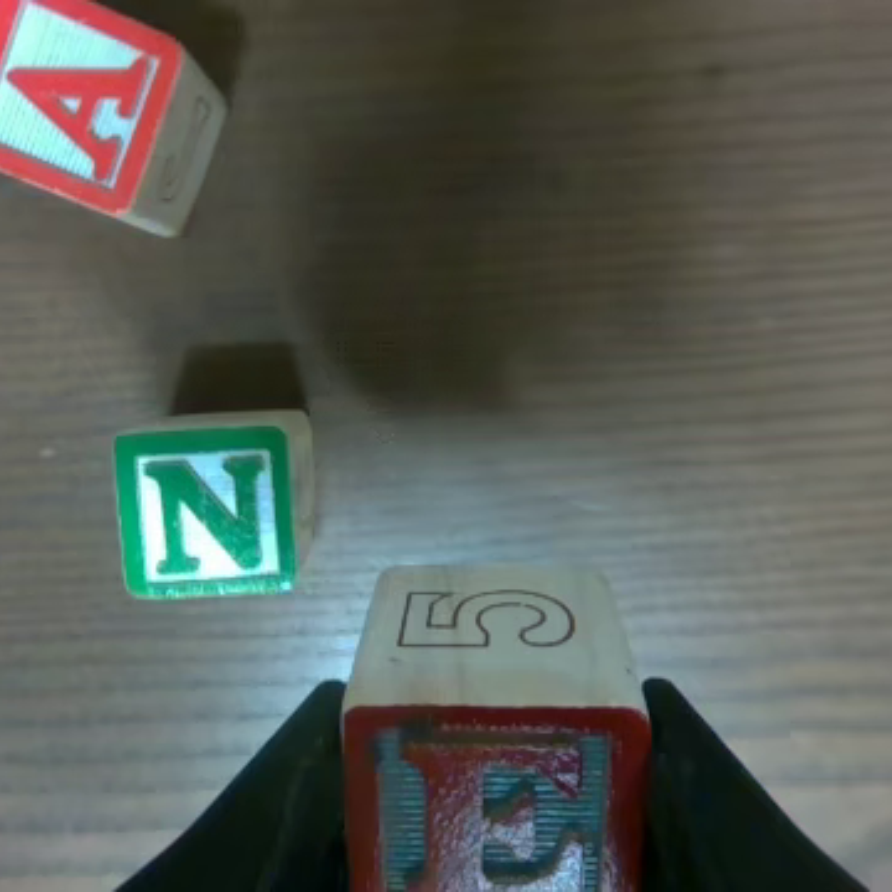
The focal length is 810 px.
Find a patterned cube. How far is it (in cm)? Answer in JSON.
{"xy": [491, 709], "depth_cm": 7.3}
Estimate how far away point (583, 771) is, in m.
0.075
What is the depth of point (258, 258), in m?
0.162
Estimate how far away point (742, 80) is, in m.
0.164
